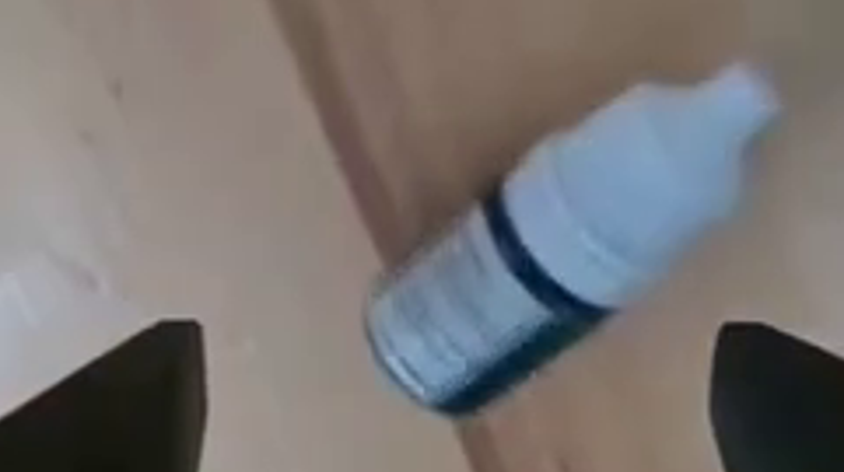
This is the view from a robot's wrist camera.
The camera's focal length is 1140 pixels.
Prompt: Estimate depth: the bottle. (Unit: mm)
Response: 121 mm.

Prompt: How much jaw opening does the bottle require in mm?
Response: 20 mm.

